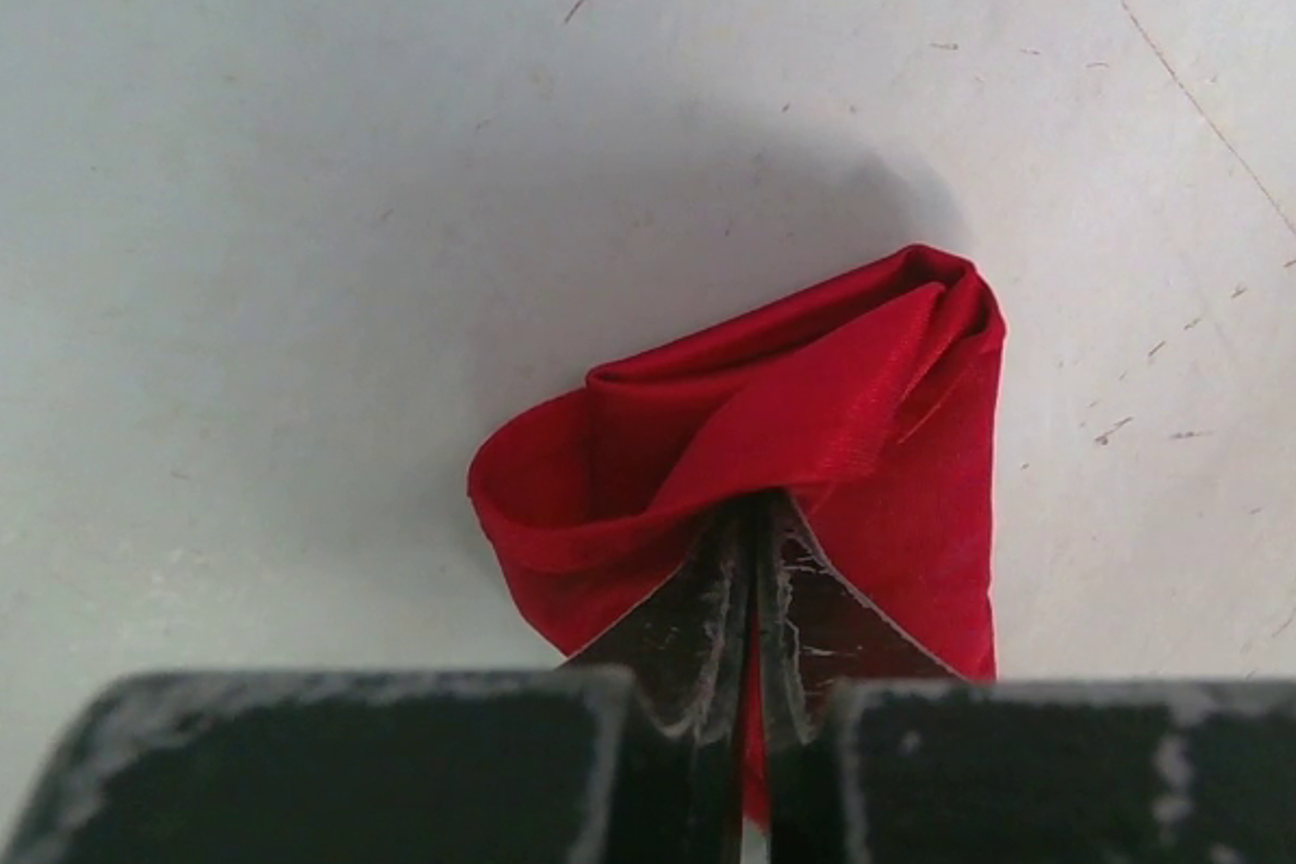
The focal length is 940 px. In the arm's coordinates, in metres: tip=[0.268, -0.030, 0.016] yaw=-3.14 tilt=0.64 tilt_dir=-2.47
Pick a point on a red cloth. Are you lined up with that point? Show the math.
Red cloth: pixel (826, 398)
Spot straight below the gripper: (725, 478)
Gap right in the image ≈ 0.008 m
Gap up in the image ≈ 0.020 m
Image right, in the arm's axes = (cos(yaw), sin(yaw)) = (cos(-3.14), sin(-3.14)) = (-1.000, -0.002)
Image up, in the arm's axes = (-sin(yaw), cos(yaw)) = (0.002, -1.000)
Move = gap right × image right + gap up × image up = 0.008 × (-1.000, -0.002) + 0.020 × (0.002, -1.000) = (-0.008, -0.020) m
Goal = tip + move = (0.268, -0.030) + (-0.008, -0.020) = (0.260, -0.050) m
Distance to move = √((-0.008)² + (-0.020)²) = 0.022 m
Lined up (within 0.02 m)? 0.022 ≥ 0.02, so no
